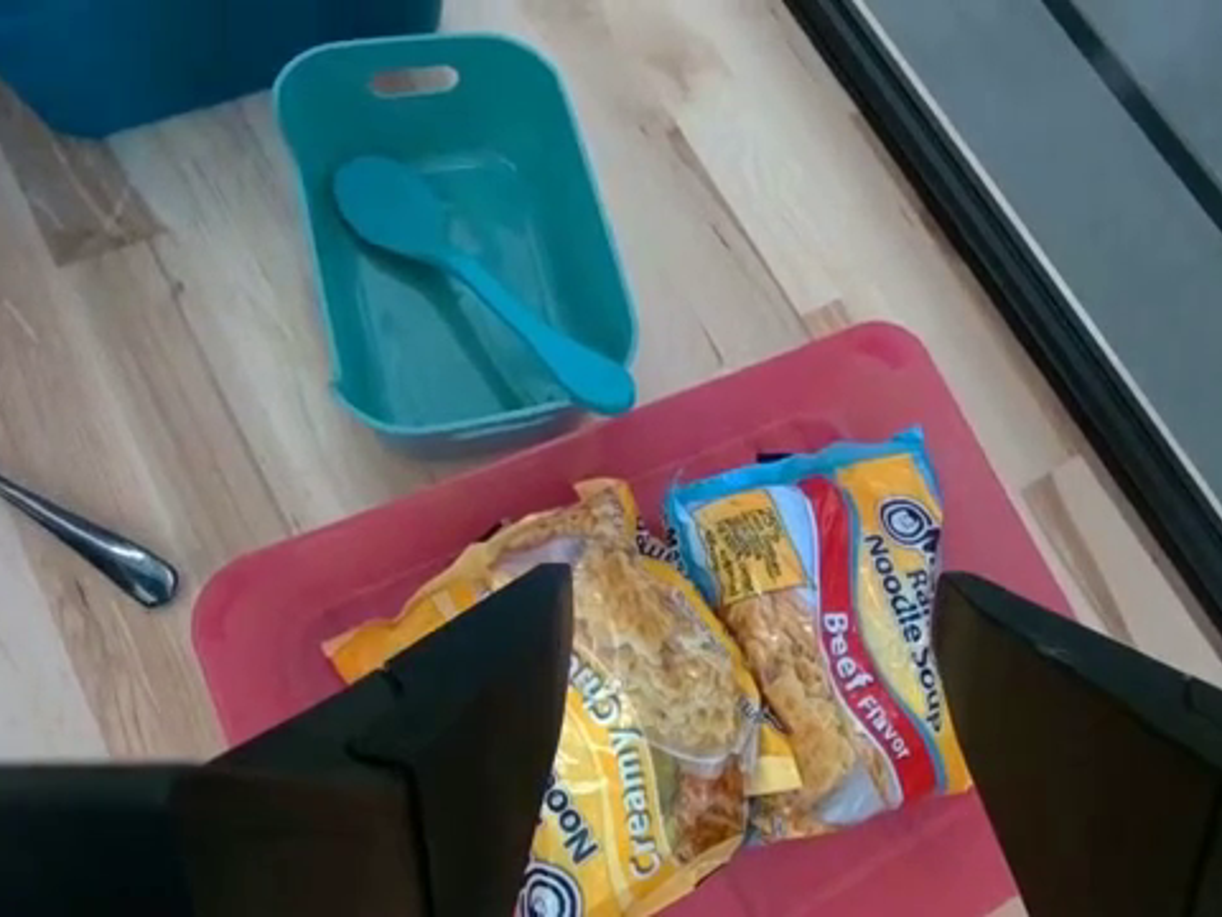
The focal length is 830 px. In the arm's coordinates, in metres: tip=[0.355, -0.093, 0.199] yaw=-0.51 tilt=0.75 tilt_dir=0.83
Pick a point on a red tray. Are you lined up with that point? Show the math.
Red tray: pixel (859, 385)
Going straight down, the gripper lands at: (604, 704)
Offset right in the image ≈ 0.096 m
Offset up in the image ≈ 0.123 m
Image right, in the arm's axes = (cos(yaw), sin(yaw)) = (cos(-0.51), sin(-0.51)) = (0.873, -0.488)
Image up, in the arm's axes = (-sin(yaw), cos(yaw)) = (0.488, 0.873)
Move = offset right × image right + offset up × image up = 0.096 × (0.873, -0.488) + 0.123 × (0.488, 0.873) = (0.144, 0.061) m
Goal = tip + move = (0.355, -0.093) + (0.144, 0.061) = (0.499, -0.032) m
Length of the move = √(0.144² + 0.061²) = 0.156 m
Lined up (within 0.02 m)? 0.156 ≥ 0.02, so no
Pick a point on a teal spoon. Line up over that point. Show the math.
Teal spoon: pixel (393, 212)
Going straight down, the gripper lands at: (604, 704)
Offset right in the image ≈ -0.090 m
Offset up in the image ≈ 0.194 m
Image right, in the arm's axes = (cos(yaw), sin(yaw)) = (cos(-0.51), sin(-0.51)) = (0.873, -0.488)
Image up, in the arm's axes = (-sin(yaw), cos(yaw)) = (0.488, 0.873)
Move = offset right × image right + offset up × image up = -0.090 × (0.873, -0.488) + 0.194 × (0.488, 0.873) = (0.016, 0.213) m
Goal = tip + move = (0.355, -0.093) + (0.016, 0.213) = (0.371, 0.120) m
Length of the move = √(0.016² + 0.213²) = 0.214 m
Lined up to begin with (within 0.02 m)? 0.214 ≥ 0.02, so no
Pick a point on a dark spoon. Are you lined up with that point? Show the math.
Dark spoon: pixel (110, 551)
Going straight down, the gripper lands at: (604, 704)
Offset right in the image ≈ -0.169 m
Offset up in the image ≈ 0.051 m
Image right, in the arm's axes = (cos(yaw), sin(yaw)) = (cos(-0.51), sin(-0.51)) = (0.873, -0.488)
Image up, in the arm's axes = (-sin(yaw), cos(yaw)) = (0.488, 0.873)
Move = offset right × image right + offset up × image up = -0.169 × (0.873, -0.488) + 0.051 × (0.488, 0.873) = (-0.123, 0.127) m
Goal = tip + move = (0.355, -0.093) + (-0.123, 0.127) = (0.232, 0.034) m
Length of the move = √((-0.123)² + 0.127²) = 0.177 m
Lined up (within 0.02 m)? 0.177 ≥ 0.02, so no
